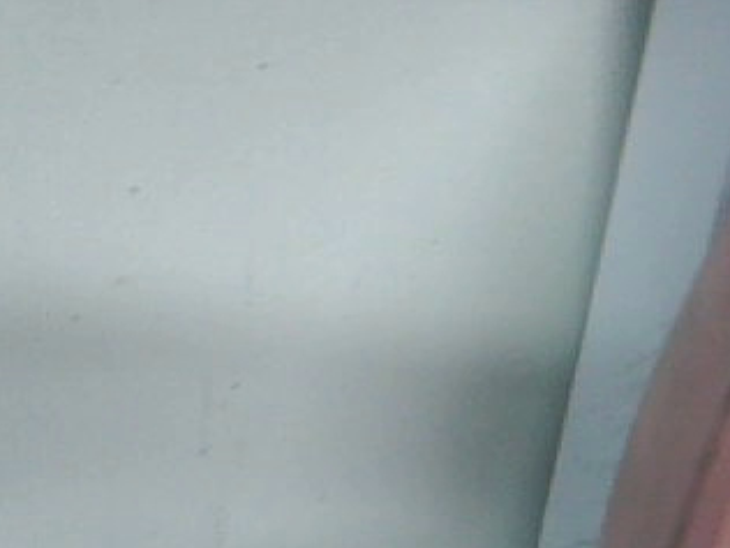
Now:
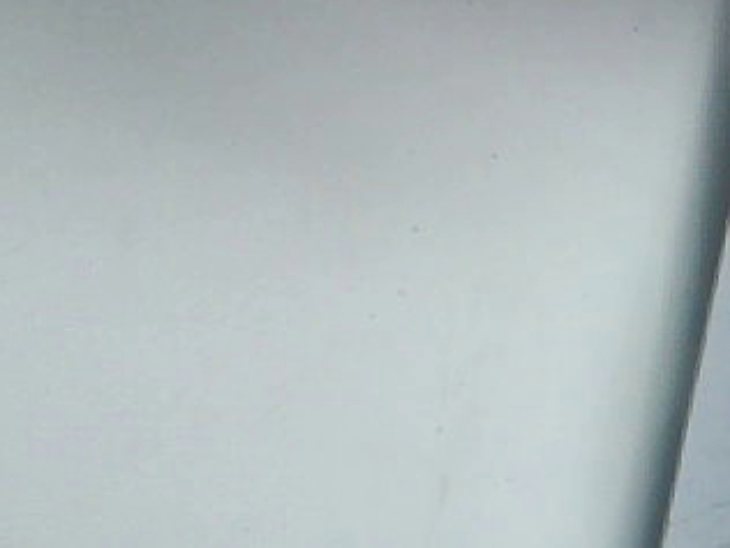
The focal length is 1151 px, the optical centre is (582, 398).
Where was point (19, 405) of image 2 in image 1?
out of view
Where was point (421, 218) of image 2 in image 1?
[121, 205]
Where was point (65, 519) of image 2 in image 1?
out of view
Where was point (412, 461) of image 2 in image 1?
[157, 511]
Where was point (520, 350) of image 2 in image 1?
[314, 352]
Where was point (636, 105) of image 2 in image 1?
out of view
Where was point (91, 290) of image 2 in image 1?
out of view
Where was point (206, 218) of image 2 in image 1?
out of view
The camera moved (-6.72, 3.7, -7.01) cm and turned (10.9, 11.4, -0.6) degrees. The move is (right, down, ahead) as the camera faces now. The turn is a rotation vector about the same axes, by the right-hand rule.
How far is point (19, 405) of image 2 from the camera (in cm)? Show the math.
Match in image 1: out of view, so can't triangulate
Depth by eye ≈ 17.6 cm
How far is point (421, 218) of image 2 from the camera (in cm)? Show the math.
Match in image 1: (121, 205)
Lens distortion: small
With the camera's turn undone = (121, 205) rotated by (-10.9, -11.4, 0.6) degrees = (-161, 411)
Shift in x = -161 − 421 = -582 px
Pixels from centre = -161 − 582 = -743 px
Depth = (focal length × move right − pixels from centre × move ahead) ÷ shift = (1151 × (-6.72) − (-743) × (-7.01)) ÷ (-582) = (-7734.72 − 5208.43) ÷ (-582) = -12943.15 ÷ (-582) = 22.2 cm
